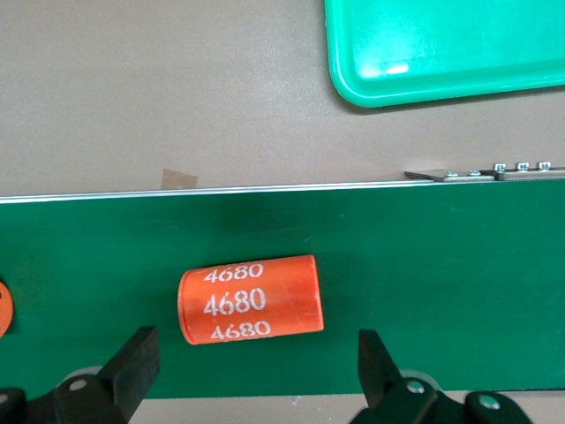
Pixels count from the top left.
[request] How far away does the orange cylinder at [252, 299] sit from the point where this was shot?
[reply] 0.194m
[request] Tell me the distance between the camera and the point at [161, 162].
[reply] 0.285m
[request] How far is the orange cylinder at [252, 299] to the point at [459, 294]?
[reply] 0.139m
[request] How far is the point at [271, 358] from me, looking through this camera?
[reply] 0.237m
